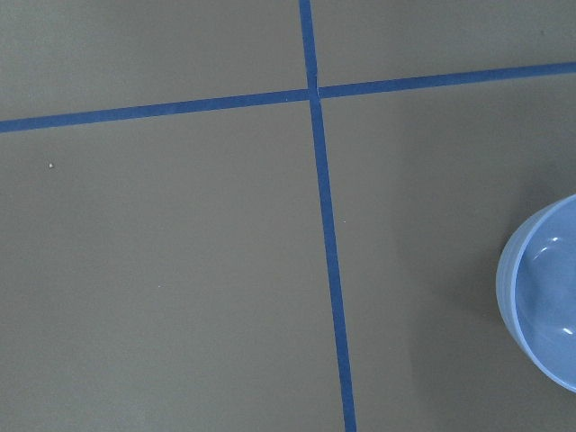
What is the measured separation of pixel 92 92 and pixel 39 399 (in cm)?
27.2

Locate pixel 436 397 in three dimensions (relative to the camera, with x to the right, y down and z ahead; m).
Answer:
(0.129, 0.156, 0.363)

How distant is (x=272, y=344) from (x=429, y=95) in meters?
0.256

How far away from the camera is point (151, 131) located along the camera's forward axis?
1.189ft

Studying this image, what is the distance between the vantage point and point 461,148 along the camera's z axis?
1.192ft

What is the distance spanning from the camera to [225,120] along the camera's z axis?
0.363 meters

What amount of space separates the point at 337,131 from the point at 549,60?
0.641ft

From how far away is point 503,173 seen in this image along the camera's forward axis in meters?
0.363

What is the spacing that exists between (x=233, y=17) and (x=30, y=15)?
0.178 metres

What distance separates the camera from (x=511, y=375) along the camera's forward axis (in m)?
0.364

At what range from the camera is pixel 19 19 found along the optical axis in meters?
0.362

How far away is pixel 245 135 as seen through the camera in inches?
14.28

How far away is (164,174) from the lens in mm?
363

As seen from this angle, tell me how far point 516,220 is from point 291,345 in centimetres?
22.4

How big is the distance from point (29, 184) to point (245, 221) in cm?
19.0

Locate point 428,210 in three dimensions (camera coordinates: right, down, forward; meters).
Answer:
(0.122, -0.007, 0.363)

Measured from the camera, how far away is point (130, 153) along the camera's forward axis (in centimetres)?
36.2

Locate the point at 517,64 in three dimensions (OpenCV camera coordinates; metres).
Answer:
(0.201, -0.134, 0.363)
